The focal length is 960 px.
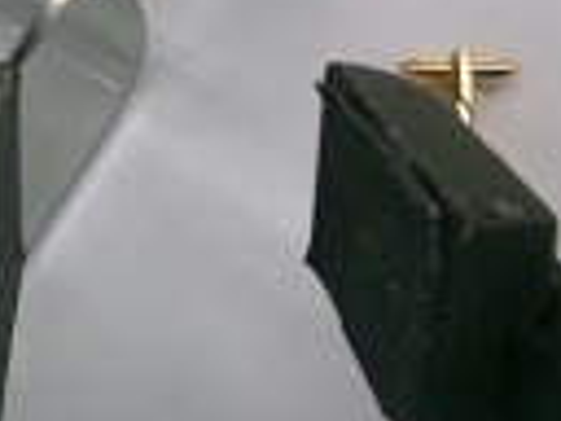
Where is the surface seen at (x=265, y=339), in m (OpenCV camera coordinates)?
(-0.003, 0.020, 0.155)

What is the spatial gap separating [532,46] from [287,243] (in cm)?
5.1

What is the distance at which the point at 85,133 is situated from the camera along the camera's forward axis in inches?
6.37

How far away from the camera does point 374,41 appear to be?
164mm

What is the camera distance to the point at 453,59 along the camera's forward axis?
0.160 metres

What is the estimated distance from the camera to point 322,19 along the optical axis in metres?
0.166

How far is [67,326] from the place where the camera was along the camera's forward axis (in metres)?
0.157

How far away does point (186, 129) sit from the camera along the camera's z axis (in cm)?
16.3

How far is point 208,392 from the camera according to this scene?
0.154m

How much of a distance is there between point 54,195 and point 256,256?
0.036 m

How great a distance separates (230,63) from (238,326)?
4.5cm

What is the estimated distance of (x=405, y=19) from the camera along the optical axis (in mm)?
165

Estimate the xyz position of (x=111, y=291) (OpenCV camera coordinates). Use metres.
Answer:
(-0.028, 0.013, 0.158)

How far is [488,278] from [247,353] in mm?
90

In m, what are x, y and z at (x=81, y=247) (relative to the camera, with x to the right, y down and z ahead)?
(-0.034, 0.006, 0.160)

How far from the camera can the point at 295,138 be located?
162 millimetres
